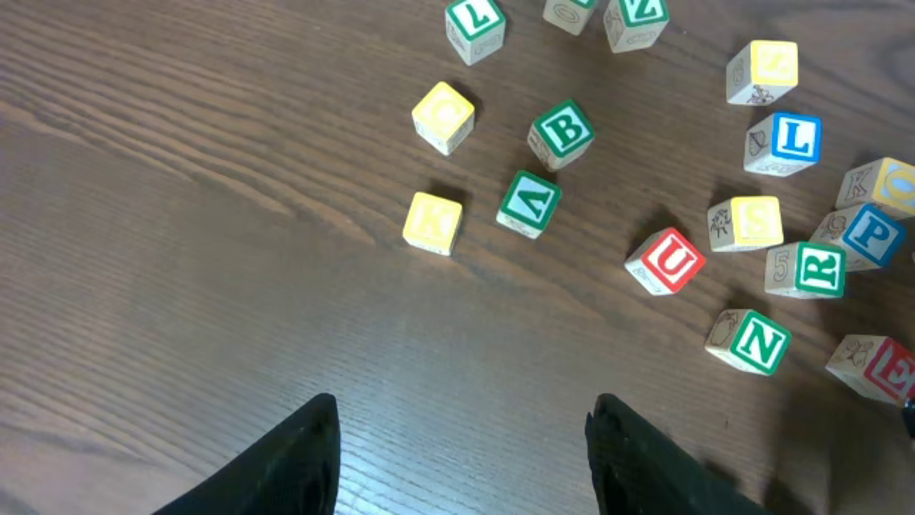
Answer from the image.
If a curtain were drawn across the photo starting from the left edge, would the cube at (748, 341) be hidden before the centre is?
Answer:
No.
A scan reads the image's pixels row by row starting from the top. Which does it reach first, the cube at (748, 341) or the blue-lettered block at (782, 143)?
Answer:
The blue-lettered block.
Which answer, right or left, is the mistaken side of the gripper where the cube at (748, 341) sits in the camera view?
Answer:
Left.
